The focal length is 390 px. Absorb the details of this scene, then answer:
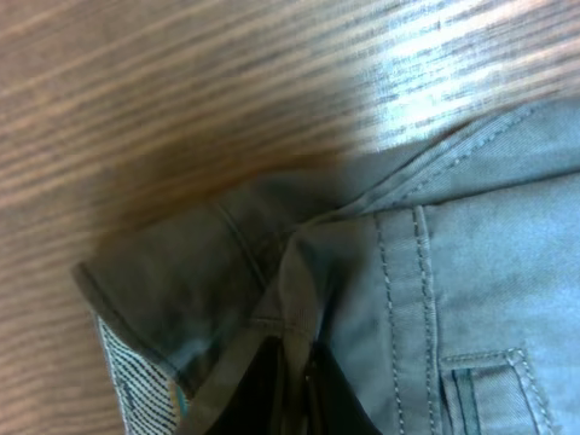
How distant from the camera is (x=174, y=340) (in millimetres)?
113

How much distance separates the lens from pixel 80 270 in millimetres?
116

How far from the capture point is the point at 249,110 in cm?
10.5

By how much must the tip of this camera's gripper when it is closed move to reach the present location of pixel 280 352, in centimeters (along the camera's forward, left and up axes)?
(-1.1, 0.3, 0.5)

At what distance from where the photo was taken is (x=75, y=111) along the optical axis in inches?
4.33

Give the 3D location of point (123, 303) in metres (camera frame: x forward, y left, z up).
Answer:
(0.113, 0.048, -0.025)

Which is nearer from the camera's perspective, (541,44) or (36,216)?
(541,44)

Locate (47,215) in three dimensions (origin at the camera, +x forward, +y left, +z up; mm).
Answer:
(117, 72, 1)

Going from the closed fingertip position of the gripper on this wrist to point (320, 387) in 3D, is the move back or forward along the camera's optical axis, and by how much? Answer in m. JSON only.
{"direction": "back", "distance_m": 0.027}

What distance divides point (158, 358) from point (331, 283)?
0.181 ft

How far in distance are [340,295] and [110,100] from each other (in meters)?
0.08

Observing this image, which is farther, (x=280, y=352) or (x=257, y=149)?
(x=257, y=149)

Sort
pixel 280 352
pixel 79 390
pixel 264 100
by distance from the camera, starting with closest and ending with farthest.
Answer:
pixel 280 352 < pixel 264 100 < pixel 79 390

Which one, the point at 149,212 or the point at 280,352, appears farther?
the point at 149,212

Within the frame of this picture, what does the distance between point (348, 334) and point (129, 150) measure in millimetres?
79

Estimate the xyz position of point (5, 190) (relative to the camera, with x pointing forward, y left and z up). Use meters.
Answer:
(0.116, 0.084, 0.008)

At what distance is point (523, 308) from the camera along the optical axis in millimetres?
105

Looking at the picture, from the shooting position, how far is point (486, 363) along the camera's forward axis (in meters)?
0.11

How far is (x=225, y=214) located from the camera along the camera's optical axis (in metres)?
0.11

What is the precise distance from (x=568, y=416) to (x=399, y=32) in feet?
0.39

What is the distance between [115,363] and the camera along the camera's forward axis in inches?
4.84

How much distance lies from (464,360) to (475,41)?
0.278ft

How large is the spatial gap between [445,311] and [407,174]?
0.04 meters

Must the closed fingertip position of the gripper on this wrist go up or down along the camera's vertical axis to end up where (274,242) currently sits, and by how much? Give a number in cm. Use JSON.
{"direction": "up", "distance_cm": 2.7}

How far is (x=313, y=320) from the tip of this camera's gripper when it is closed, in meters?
0.01

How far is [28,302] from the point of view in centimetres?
12.3

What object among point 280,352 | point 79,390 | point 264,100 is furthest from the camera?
point 79,390
